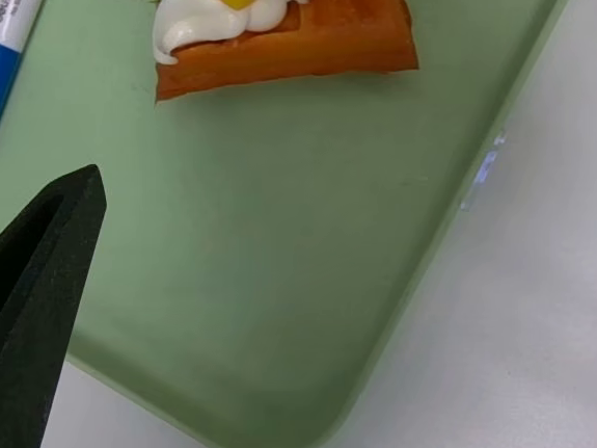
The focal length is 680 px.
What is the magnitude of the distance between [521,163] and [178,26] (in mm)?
120

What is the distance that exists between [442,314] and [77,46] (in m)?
0.165

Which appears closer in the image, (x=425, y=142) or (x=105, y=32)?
(x=425, y=142)

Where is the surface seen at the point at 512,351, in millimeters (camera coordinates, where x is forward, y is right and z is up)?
(224, 71, -42)

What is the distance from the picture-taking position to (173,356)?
24.2 centimetres

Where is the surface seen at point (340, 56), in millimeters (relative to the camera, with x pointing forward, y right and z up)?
(208, 13, 52)

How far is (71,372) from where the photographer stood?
0.249 m

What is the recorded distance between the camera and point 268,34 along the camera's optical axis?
0.205 m

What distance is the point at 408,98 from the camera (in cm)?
23.2

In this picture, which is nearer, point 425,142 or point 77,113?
point 425,142

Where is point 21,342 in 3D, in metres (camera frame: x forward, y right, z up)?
(0.083, -0.034, -0.015)

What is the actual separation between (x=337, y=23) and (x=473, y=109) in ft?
0.193

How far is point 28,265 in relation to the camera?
3.59 inches

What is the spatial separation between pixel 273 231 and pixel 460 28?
95 millimetres

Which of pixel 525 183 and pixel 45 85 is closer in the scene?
pixel 525 183

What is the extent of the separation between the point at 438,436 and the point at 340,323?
50mm

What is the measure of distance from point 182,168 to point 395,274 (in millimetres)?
85

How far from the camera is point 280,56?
20.8 cm

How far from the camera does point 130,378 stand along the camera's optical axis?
24.4cm

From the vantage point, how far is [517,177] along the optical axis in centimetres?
22.6

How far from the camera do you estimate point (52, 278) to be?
0.313 ft
